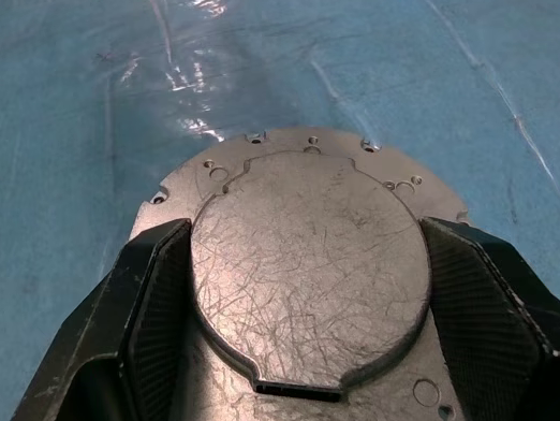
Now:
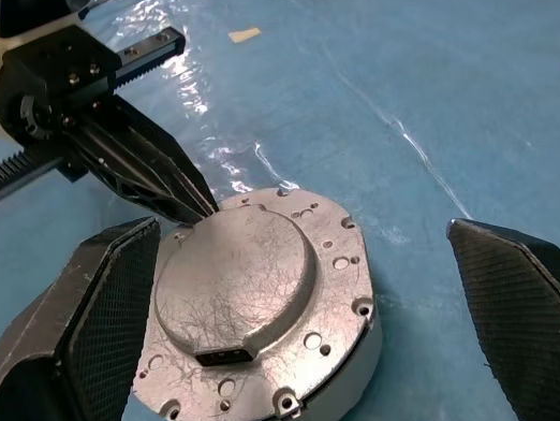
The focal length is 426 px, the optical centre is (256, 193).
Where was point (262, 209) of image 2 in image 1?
moved
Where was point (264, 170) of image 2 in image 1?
[320, 82]
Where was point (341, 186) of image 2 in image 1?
[414, 123]
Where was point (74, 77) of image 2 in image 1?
out of view
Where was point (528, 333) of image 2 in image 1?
on the gripper
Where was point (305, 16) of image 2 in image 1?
out of view
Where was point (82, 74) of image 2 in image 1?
out of view
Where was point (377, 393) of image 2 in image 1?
hidden
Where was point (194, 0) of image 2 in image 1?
out of view
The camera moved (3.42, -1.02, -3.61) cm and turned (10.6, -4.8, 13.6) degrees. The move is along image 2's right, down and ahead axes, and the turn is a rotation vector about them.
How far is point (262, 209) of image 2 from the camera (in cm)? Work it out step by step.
Match in image 1: it moved, so can't triangulate
Depth by eye ≈ 16.2 cm
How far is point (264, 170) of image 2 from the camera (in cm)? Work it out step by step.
Match in image 1: (320, 82)
Lens distortion: small
With the camera's turn undone = (320, 82) rotated by (-10.6, 4.8, -13.6) degrees = (336, 146)
Disparity in x = 336 − 264 = 72 px
Pixels from centre = 336 − 256 = 80 px
Depth = (focal length × move right − pixels from centre × move ahead) / disparity = (426 × 3.42 − 80 × (-3.61)) / 72 = (1456.92 − (-288.8)) / 72 = 1745.72 / 72 = 24.2 cm
